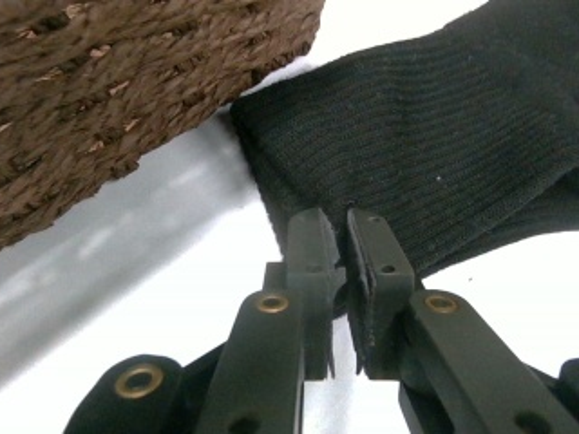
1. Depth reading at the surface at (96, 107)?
0.094 m
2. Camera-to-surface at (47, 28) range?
0.072 m
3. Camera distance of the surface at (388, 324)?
0.074 m
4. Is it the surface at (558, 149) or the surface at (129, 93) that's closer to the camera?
The surface at (129, 93)
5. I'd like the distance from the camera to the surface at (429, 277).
0.110 m
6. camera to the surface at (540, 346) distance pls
0.124 m
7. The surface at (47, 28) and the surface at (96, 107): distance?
0.024 m
